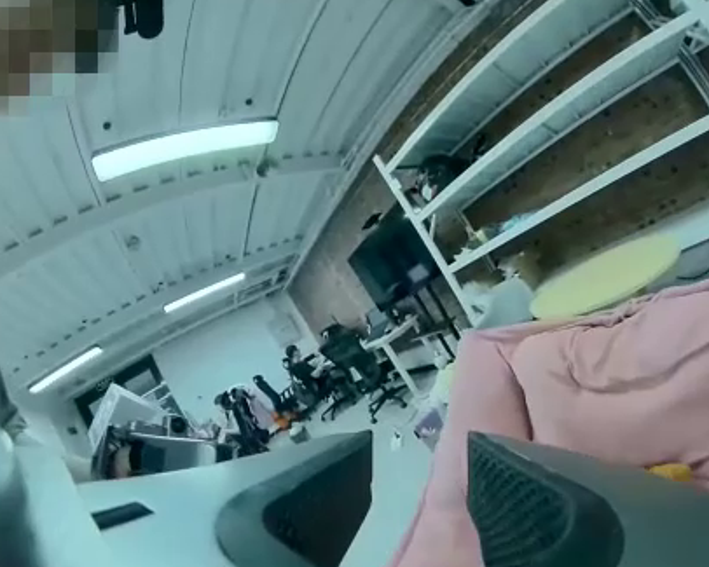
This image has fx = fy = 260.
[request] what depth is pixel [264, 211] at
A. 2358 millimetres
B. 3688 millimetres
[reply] B. 3688 millimetres
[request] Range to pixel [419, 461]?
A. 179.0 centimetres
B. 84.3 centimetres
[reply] A. 179.0 centimetres
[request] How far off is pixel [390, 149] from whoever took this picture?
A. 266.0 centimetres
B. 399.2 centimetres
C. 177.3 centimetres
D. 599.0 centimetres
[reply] A. 266.0 centimetres
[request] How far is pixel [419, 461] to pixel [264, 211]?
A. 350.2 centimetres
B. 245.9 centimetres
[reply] A. 350.2 centimetres
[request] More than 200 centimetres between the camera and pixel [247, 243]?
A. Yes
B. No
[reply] A. Yes
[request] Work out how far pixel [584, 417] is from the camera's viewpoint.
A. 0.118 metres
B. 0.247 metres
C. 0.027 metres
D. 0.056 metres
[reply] B. 0.247 metres
